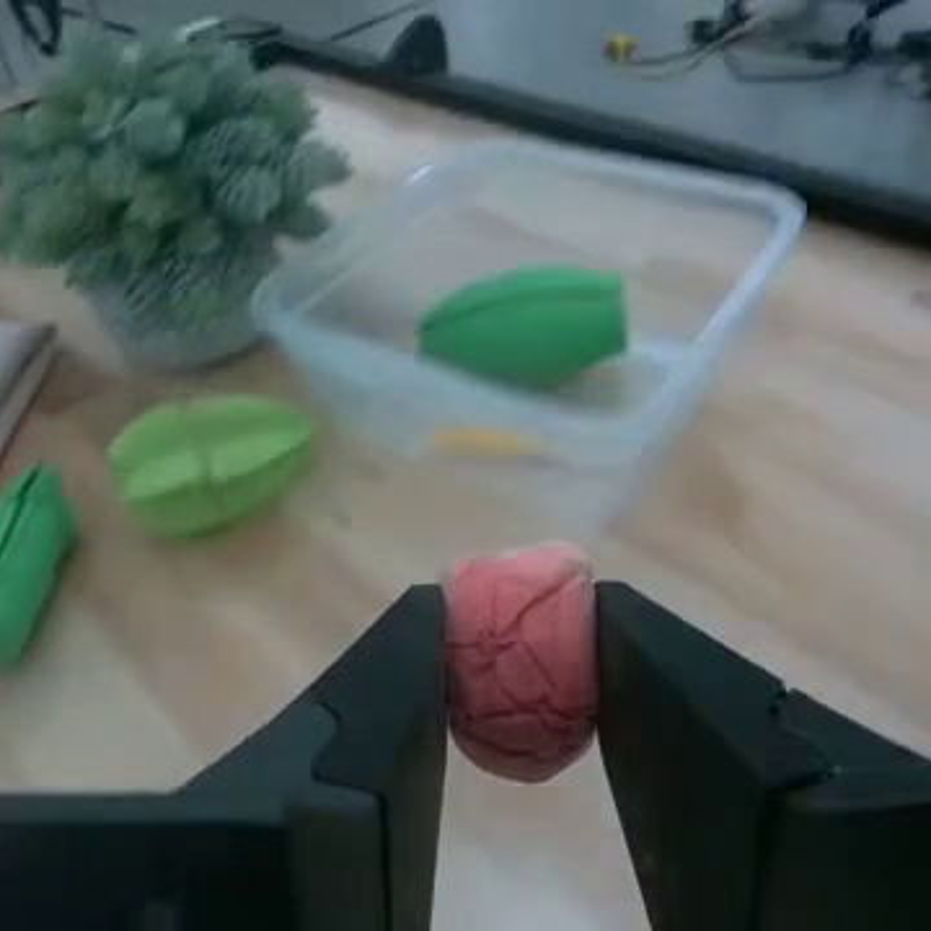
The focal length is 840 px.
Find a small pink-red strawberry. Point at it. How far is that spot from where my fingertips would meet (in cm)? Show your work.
Where the fingertips would meet: at (518, 613), depth ≈ 10.9 cm
Small pink-red strawberry: at (518, 658), depth ≈ 9.6 cm
Ahead = object depth − fingertip depth = 9.6 − 10.9 = -1.3 cm
Right of the fingertips ≈ -0.1 cm
Down from the fingertips ≈ 0.3 cm
Distance = √(ahead² + right² + down²) = √((-1.3)² + (-0.1)² + 0.3²) = 1.3 cm
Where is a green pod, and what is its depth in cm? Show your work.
Position in the image: (523, 327)
Edge pixels: (420, 327), (627, 327)
Size in the image = 627 − 420 = 207 px
Actual size ≈ 8.7 cm
Distance = focal length × actual size / size in the image = 840 × 8.7 / 207 = 35.3 cm
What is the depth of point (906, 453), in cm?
32.5
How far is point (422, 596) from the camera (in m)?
0.102
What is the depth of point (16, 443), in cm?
38.5
